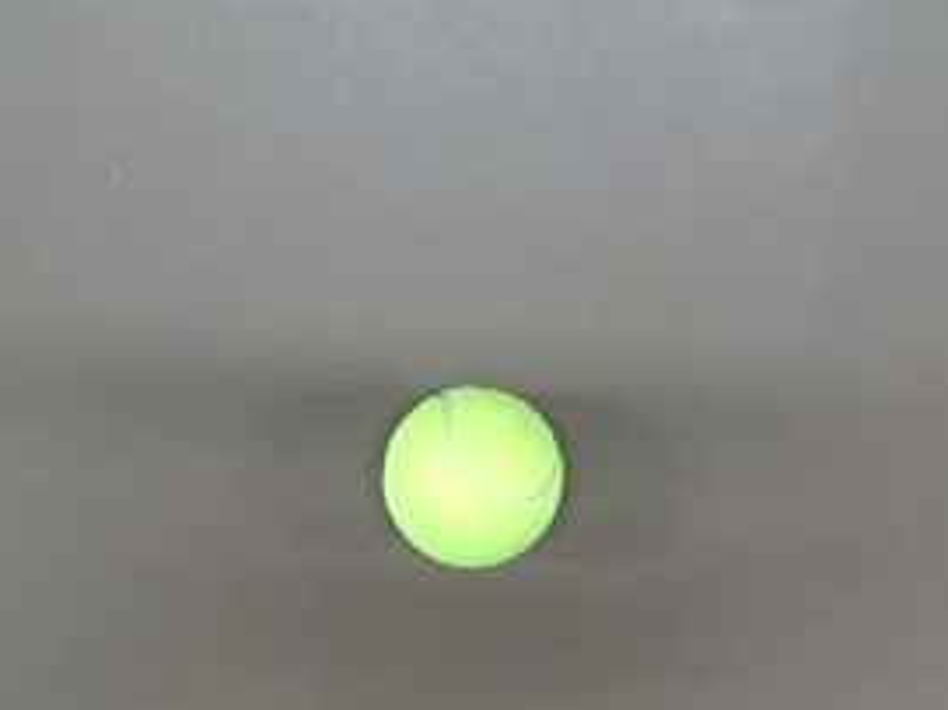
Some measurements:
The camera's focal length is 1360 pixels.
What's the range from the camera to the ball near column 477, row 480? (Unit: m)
~0.438 m

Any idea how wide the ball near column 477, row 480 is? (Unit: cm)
~6.0 cm

